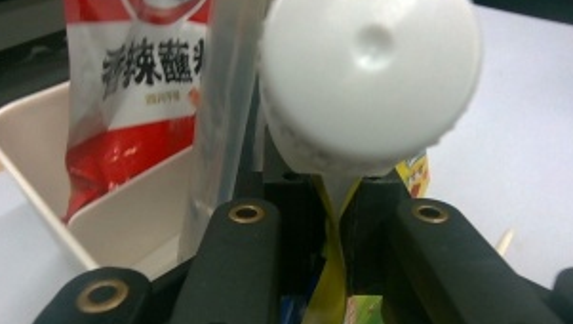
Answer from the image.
Camera distance of the red snack packet near (141, 75)? Roughly 0.235 m
Camera distance of the tub near (37, 157)? Roughly 0.233 m
Camera distance of the spot at pixel (176, 202)? Roughly 0.251 m
Camera distance of the spot at pixel (0, 33)? Roughly 1.396 m
Camera distance of the spot at pixel (566, 195)? Roughly 0.301 m
Camera distance of the spot at pixel (469, 286)? Roughly 0.059 m
